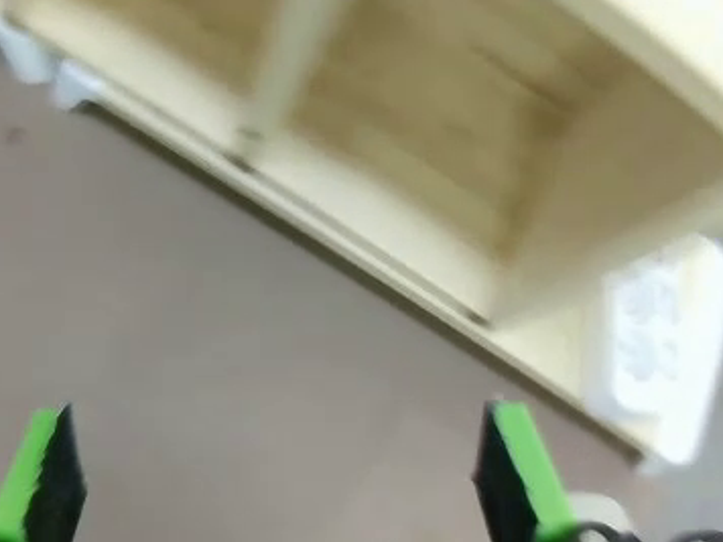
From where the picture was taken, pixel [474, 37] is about 21.1 inches away.
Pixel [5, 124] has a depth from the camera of 19.2 inches.
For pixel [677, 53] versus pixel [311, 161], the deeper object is pixel [311, 161].
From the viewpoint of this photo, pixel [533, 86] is 21.7 inches away.
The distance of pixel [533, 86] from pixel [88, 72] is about 13.0 inches.
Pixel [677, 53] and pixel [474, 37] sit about 12.1 inches from each other.
